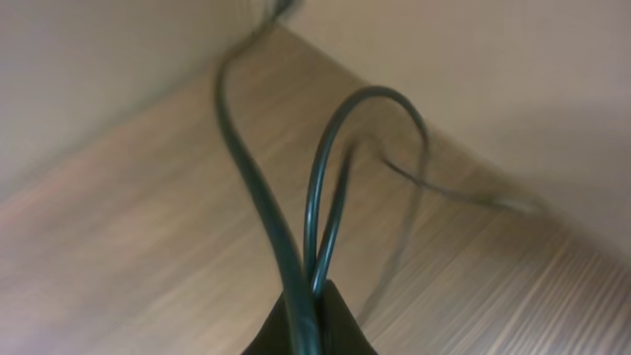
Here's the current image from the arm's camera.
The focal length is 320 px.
Of the pale wall at <473, 90> and the spot at pixel <45, 199>, nearest the camera position is the pale wall at <473, 90>.
The camera sees the spot at pixel <238, 245> at a depth of 357 millimeters.
The scene depth at the spot at pixel <366, 183> is 385 millimeters.
Comparing the spot at pixel <415, 316> and the spot at pixel <434, 184>, the more distant object is the spot at pixel <434, 184>.
